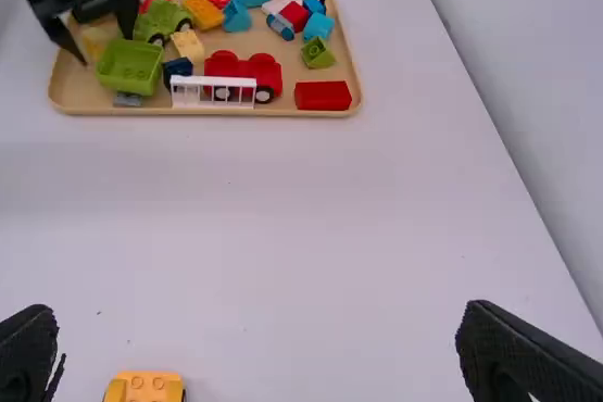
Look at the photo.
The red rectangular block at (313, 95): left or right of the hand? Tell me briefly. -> Right, as far as I can tell.
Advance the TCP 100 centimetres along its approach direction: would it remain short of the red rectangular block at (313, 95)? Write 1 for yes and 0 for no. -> 0
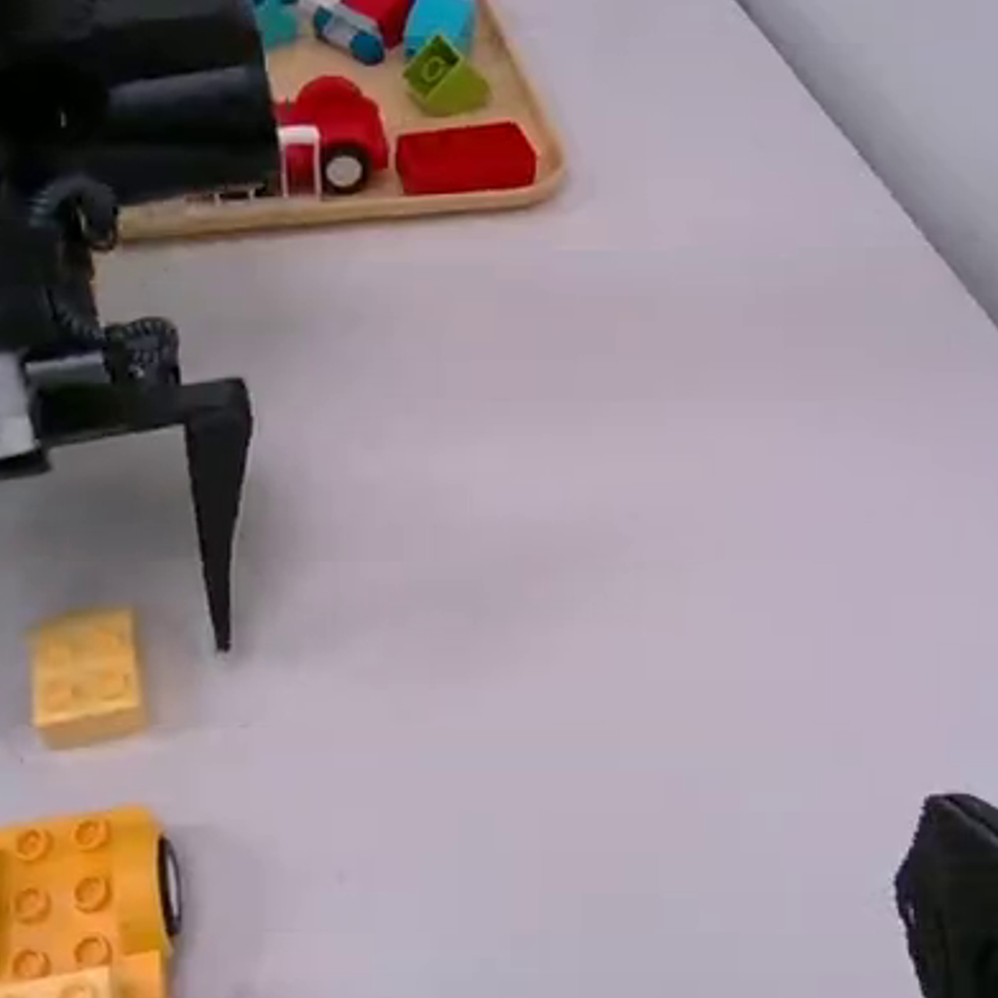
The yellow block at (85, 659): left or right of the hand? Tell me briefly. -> Left, as far as I can tell.
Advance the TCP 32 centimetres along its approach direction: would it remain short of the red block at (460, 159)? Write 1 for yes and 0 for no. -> 1
